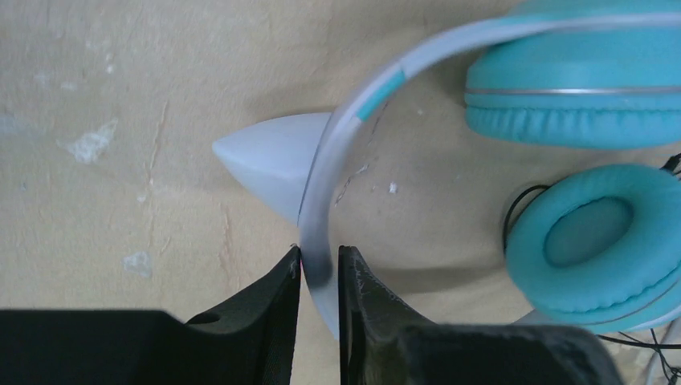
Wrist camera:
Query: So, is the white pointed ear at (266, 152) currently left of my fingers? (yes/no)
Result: yes
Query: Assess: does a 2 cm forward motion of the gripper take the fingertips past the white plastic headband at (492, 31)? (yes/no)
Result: no
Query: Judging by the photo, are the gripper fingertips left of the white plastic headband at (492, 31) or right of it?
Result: left
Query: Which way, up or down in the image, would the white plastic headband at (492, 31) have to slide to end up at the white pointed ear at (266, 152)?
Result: down
